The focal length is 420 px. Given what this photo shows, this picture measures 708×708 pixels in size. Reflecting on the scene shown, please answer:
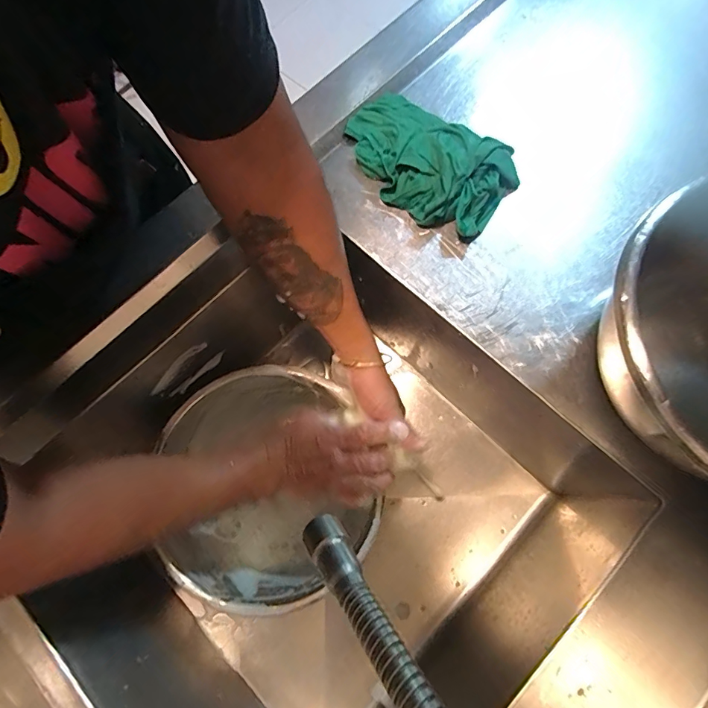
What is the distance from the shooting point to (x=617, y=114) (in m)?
0.720

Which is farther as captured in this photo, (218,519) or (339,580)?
(218,519)

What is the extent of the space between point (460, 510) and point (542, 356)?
27.9 cm

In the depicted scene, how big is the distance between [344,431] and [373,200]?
256 mm

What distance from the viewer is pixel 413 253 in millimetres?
444

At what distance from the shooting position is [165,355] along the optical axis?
0.576 meters

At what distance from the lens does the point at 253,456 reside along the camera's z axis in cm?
44.8

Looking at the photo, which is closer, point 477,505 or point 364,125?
point 364,125

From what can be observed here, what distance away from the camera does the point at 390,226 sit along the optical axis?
45.1cm

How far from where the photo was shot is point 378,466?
1.456ft

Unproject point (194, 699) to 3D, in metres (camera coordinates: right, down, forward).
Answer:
(-0.167, 0.362, 0.432)

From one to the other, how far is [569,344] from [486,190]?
0.175 meters

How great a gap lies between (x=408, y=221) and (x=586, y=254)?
193 mm

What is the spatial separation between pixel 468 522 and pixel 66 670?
460 mm

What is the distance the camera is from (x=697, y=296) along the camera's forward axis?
420mm

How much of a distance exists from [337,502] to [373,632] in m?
0.324

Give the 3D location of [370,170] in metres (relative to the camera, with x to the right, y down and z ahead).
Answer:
(0.018, -0.202, 0.463)

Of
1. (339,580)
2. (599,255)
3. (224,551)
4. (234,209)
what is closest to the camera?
(339,580)

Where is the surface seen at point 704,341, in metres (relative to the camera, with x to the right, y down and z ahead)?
(0.347, -0.012, 0.419)

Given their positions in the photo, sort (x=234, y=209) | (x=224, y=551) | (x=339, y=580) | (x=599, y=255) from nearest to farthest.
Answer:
(x=339, y=580), (x=234, y=209), (x=599, y=255), (x=224, y=551)

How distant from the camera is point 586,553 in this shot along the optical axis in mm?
457

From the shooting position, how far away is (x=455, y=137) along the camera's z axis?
0.442 metres

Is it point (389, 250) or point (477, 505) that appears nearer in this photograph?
point (389, 250)
